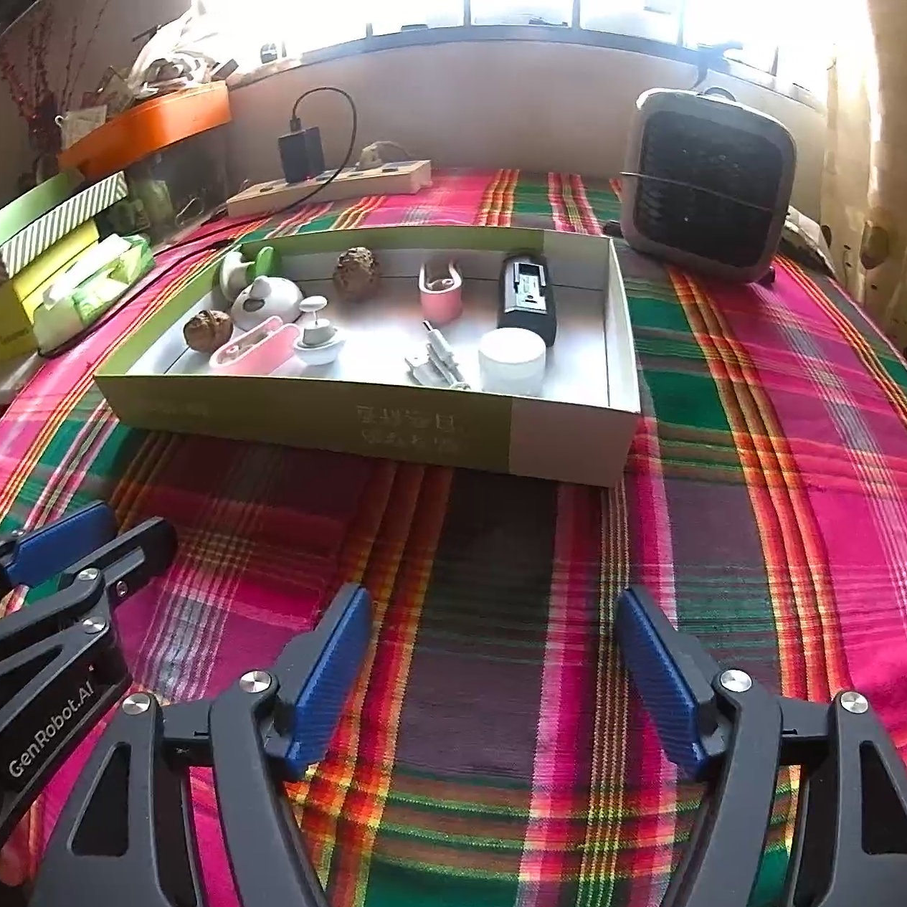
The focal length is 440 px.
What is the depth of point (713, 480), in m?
0.15
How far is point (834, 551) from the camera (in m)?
0.13
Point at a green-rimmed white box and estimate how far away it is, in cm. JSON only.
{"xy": [571, 435], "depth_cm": 13.3}
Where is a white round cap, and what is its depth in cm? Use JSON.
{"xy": [512, 354], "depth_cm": 16.3}
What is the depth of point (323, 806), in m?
0.09
